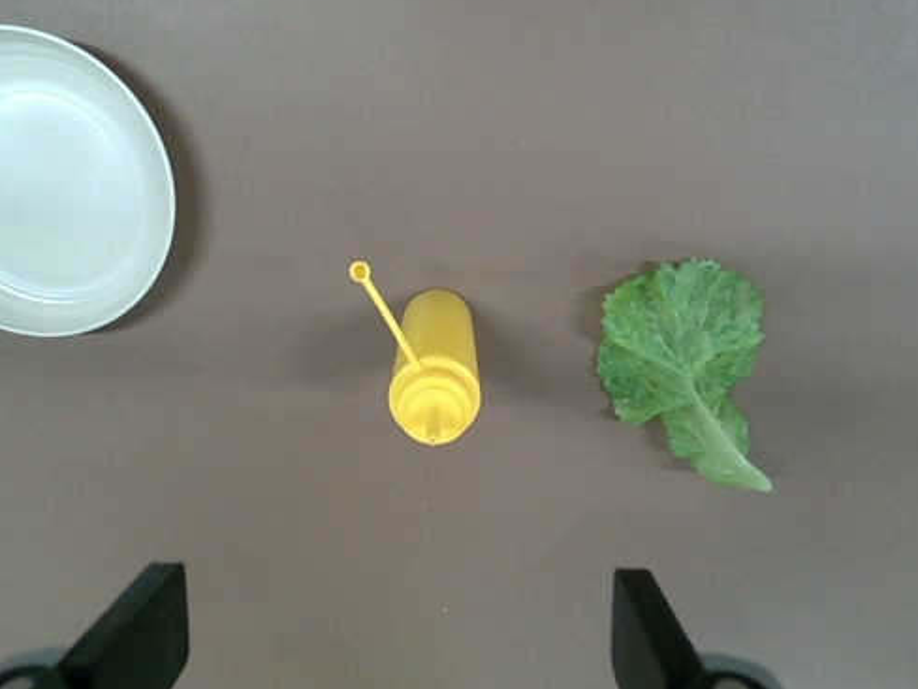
Question: Move the jaws to point at the green lettuce leaf: how far each way?
A: left: 0.166 meters and up: 0.018 meters B: right: 0.166 meters and up: 0.018 meters
Answer: B

Question: The yellow squeeze bottle — how far ahead of the fingertips along the approach axis?
A: 0.115 meters B: 0.201 meters
Answer: B

Question: Sideways move to line up with the yellow squeeze bottle, please.
Answer: right: 0.003 meters

Question: With 0.1 meters more along my pointing direction, would I still be short of the green lettuce leaf?
A: Yes B: No
Answer: A

